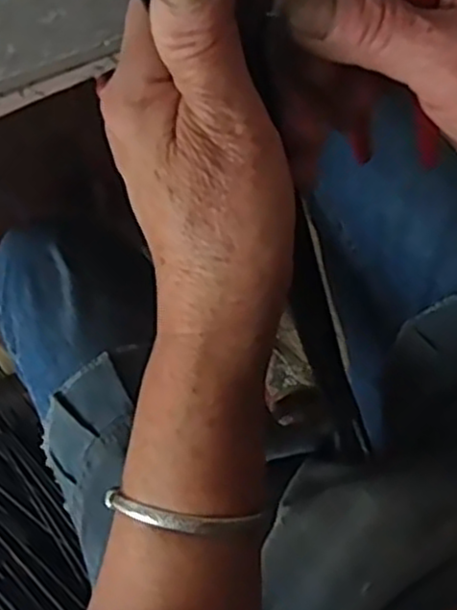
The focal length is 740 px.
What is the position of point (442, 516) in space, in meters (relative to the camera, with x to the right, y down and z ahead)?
(0.100, 0.099, 0.361)

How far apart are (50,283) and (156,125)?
311 mm

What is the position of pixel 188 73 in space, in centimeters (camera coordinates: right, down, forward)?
(-1.2, -6.9, 21.6)

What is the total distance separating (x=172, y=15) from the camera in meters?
0.209

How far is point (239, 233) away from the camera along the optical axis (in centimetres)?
22.6

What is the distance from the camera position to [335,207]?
58.3 cm

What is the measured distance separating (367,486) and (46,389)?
8.71 inches

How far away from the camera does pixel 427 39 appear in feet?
0.733

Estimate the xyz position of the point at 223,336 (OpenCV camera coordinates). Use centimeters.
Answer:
(-0.2, 1.0, 23.4)

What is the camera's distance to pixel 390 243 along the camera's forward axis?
21.51 inches

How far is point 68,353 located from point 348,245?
0.778 feet

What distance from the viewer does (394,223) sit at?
1.768ft

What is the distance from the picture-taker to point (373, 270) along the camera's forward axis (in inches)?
22.62

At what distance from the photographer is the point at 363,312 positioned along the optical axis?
2.023 feet

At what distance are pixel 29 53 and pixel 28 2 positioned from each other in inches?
1.10

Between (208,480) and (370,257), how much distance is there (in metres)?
0.366

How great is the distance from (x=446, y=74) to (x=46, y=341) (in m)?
0.353

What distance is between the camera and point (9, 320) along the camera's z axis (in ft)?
1.737
